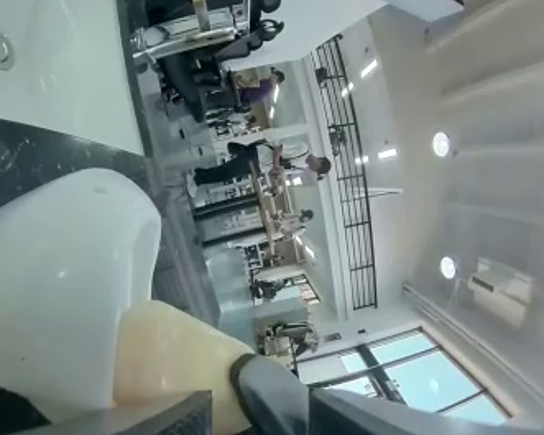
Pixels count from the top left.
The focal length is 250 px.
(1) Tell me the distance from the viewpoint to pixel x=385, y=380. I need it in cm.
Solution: roughly 453.4 cm
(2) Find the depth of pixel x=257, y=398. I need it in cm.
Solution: roughly 9.6 cm
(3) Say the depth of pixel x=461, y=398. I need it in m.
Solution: roughly 3.679 m
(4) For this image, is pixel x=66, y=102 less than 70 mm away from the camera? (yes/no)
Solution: no
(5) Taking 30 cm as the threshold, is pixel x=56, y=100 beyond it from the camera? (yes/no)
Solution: no
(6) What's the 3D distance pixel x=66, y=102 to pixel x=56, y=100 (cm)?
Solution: roughly 1.4 cm
